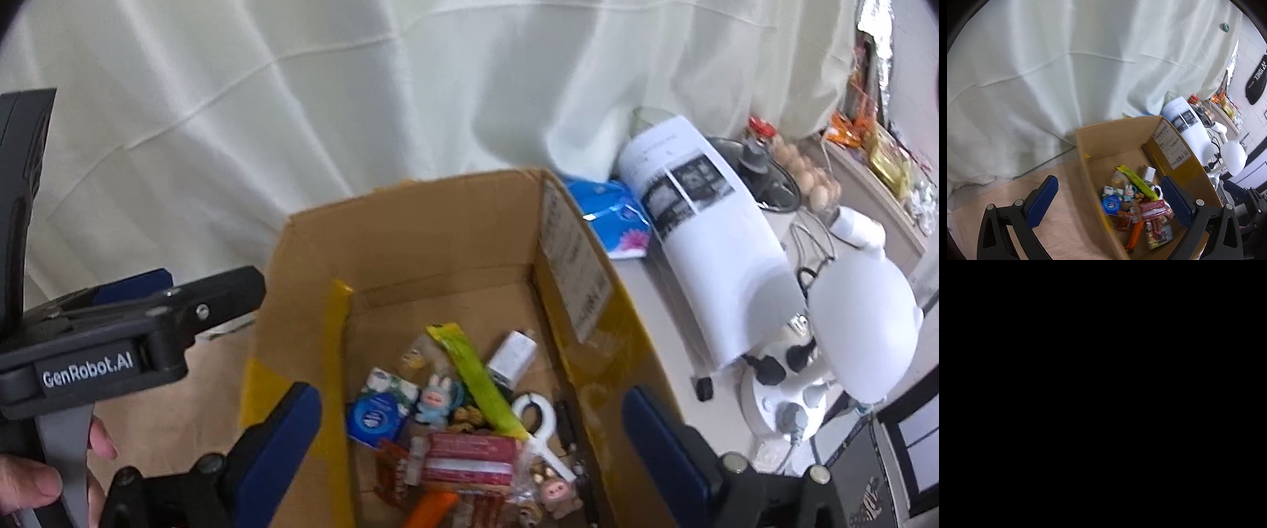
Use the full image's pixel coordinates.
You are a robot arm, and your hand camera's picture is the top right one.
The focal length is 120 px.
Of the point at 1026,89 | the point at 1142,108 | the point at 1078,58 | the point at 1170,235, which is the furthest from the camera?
the point at 1142,108

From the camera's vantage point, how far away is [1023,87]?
0.161 m

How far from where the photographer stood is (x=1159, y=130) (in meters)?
0.343

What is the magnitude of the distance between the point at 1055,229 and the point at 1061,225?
0.071ft

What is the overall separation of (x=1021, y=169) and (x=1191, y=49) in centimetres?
75.7

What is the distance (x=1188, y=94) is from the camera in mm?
603

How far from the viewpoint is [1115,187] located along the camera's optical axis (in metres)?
0.323

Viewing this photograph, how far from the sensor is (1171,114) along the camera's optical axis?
458 mm

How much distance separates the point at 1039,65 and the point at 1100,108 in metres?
0.214

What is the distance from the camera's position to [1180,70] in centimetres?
33.6

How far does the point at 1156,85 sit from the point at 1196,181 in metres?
0.328

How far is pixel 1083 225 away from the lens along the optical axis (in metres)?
0.255

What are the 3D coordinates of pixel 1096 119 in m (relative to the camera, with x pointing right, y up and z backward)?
(-0.040, 0.060, -0.371)

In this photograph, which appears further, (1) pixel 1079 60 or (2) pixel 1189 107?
(2) pixel 1189 107

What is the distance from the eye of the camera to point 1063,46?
0.556ft

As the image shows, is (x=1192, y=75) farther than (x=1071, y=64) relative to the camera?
Yes

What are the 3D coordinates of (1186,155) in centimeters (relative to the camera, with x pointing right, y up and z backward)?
(19.7, -4.1, -26.7)
